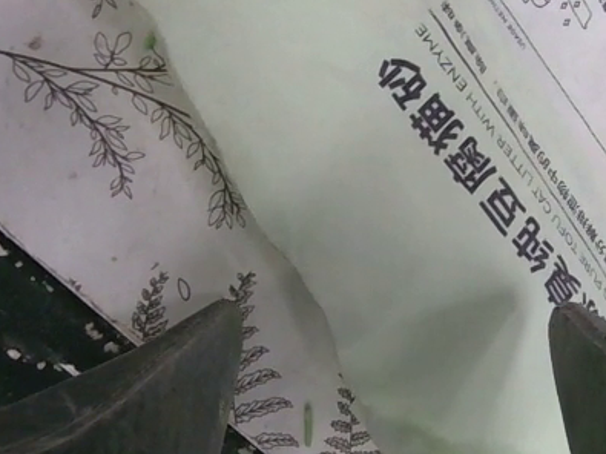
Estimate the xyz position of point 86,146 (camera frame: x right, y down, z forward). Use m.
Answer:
(-0.045, -0.017, 0.147)

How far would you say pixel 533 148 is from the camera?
0.570ft

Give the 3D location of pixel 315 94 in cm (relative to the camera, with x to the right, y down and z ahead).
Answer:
(0.3, -2.8, 14.2)

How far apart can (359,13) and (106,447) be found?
0.105 m

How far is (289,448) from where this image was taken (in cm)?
16.2

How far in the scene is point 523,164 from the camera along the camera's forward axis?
166 millimetres

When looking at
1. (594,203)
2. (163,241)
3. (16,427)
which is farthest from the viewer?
(594,203)

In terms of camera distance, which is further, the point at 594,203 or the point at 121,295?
the point at 594,203

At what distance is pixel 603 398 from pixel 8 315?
11.4 centimetres

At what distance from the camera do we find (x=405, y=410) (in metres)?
0.145

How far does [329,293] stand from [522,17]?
105 mm

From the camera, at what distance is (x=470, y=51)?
0.166 m

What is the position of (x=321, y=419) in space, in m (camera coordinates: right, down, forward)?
(0.005, 0.048, 0.165)

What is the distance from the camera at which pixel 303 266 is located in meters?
0.136

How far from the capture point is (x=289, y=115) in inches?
5.48

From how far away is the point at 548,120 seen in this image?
0.182 m

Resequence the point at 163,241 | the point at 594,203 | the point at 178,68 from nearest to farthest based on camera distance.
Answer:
the point at 178,68
the point at 163,241
the point at 594,203

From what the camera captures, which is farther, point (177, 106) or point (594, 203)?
point (594, 203)

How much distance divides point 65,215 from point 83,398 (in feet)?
0.194

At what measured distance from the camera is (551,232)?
0.538 feet

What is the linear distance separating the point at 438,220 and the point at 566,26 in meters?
0.084

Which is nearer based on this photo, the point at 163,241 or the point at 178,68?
the point at 178,68

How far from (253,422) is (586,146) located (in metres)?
0.122
